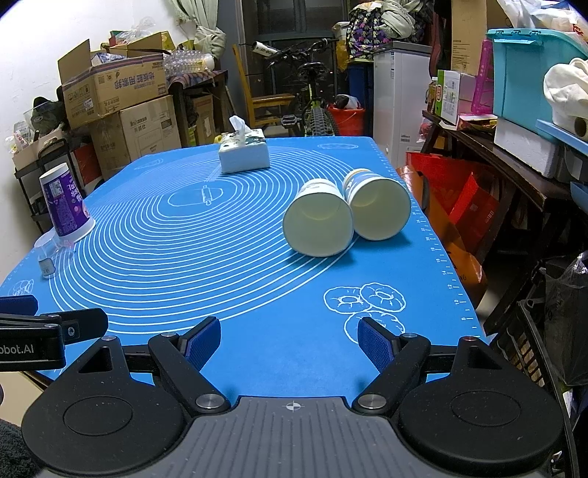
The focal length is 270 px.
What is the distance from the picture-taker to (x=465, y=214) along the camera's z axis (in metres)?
0.693

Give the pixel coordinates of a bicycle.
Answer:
[312, 107]

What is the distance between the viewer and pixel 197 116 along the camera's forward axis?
1391mm

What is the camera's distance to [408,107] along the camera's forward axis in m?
1.185

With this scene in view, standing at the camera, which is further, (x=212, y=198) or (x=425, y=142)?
(x=425, y=142)

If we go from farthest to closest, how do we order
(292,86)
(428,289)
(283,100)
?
(292,86)
(283,100)
(428,289)

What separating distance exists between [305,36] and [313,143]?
2685mm

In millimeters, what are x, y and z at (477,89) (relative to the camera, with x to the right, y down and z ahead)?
(577, -524, 588)

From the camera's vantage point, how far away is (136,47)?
89.6cm

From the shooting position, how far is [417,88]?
109.9 centimetres

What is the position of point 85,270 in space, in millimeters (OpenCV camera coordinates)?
(-266, 16, 281)

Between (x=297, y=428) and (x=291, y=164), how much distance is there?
19.10 inches

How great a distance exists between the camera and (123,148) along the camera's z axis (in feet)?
3.046

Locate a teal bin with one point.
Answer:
(529, 70)

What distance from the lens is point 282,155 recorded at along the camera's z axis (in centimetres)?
53.7

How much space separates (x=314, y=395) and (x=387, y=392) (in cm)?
11.3

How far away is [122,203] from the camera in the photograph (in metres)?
0.428

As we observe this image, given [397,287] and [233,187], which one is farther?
[233,187]

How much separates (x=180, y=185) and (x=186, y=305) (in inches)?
12.24
